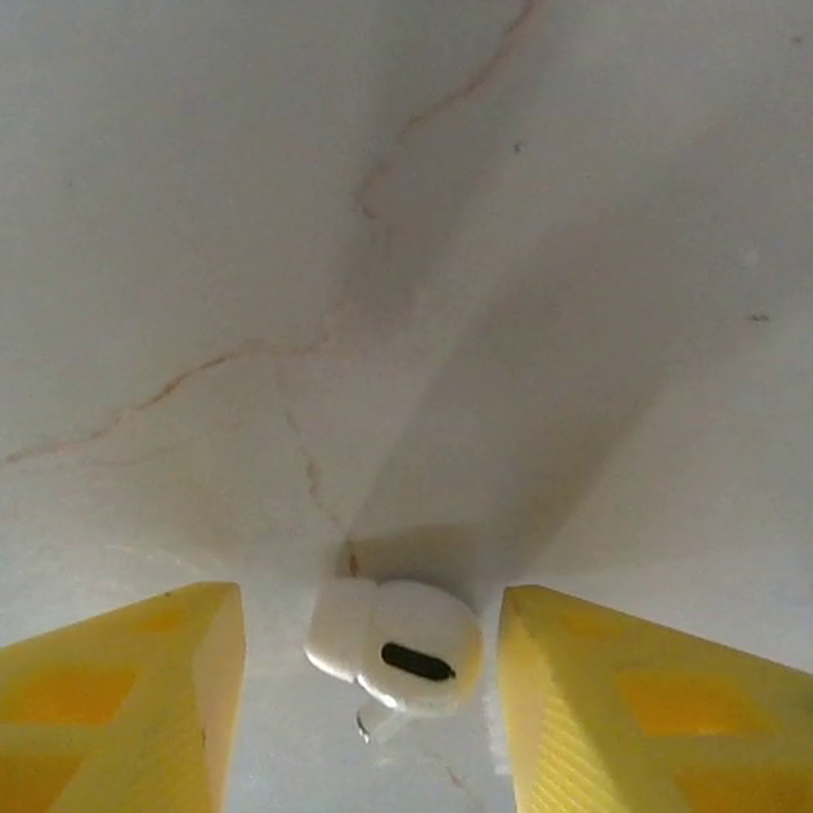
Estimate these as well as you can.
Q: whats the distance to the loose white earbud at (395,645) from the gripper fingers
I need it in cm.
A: 0.4cm
